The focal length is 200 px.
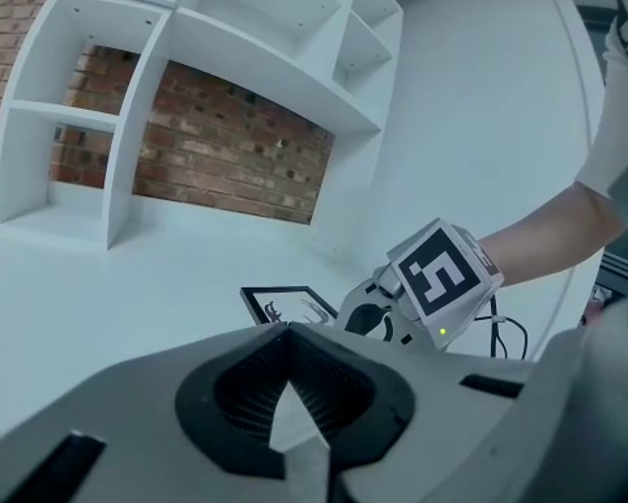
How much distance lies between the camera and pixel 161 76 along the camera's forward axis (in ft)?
1.025

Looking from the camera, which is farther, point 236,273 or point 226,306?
point 236,273

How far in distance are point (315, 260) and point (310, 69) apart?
1.879 feet

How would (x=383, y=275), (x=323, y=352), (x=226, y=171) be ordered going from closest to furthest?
1. (x=323, y=352)
2. (x=383, y=275)
3. (x=226, y=171)

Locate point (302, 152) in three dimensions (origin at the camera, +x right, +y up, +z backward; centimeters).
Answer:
(-4.6, 44.2, -81.1)

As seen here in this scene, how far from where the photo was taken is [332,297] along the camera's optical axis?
457 millimetres

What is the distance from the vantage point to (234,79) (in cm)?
44.2

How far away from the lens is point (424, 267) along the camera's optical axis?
153 millimetres

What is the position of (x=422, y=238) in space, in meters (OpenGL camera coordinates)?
(0.090, 0.009, -0.156)

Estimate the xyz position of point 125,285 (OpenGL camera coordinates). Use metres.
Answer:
(-0.286, -0.064, -0.229)

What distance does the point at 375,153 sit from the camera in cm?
65.1

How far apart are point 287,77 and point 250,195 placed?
1.496ft

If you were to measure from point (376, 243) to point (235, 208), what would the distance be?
0.556 meters

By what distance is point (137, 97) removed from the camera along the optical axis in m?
0.221

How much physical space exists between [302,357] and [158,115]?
750 mm

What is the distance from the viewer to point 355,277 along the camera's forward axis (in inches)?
25.22

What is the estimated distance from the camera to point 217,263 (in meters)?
0.421

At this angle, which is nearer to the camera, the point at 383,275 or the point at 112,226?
the point at 383,275

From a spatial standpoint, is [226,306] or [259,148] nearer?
[226,306]

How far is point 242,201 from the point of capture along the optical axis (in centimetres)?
73.2

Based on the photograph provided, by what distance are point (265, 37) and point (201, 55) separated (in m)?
0.290

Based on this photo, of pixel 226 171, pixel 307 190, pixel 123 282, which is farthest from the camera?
pixel 307 190

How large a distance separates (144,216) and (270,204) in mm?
495
